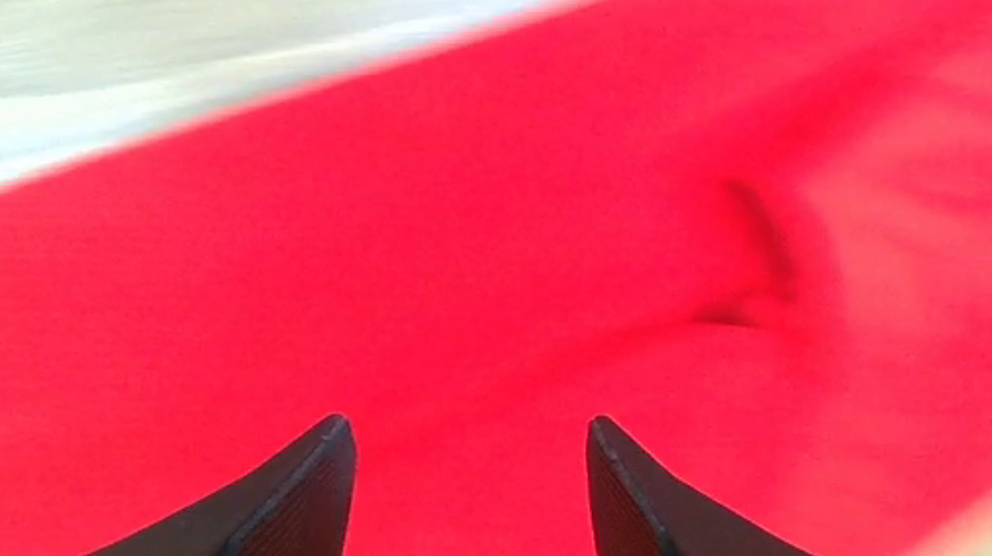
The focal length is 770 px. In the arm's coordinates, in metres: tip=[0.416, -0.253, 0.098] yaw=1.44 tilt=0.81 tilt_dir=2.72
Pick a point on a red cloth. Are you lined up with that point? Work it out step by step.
Red cloth: pixel (776, 208)
Spot straight below the gripper: (401, 376)
Offset right in the image ~ 0.120 m
Offset up in the image ~ 0.048 m
Image right, in the arm's axes = (cos(yaw), sin(yaw)) = (cos(1.44), sin(1.44)) = (0.130, 0.991)
Image up, in the arm's axes = (-sin(yaw), cos(yaw)) = (-0.991, 0.130)
Move = offset right * image right + offset up * image up = 0.120 * (0.130, 0.991) + 0.048 * (-0.991, 0.130) = (-0.032, 0.125) m
Goal = tip + move = (0.416, -0.253) + (-0.032, 0.125) = (0.384, -0.128) m
Distance to move = sqrt((-0.032)**2 + 0.125**2) = 0.129 m
Lined up (within 0.02 m)? 0.129 >= 0.02, so no
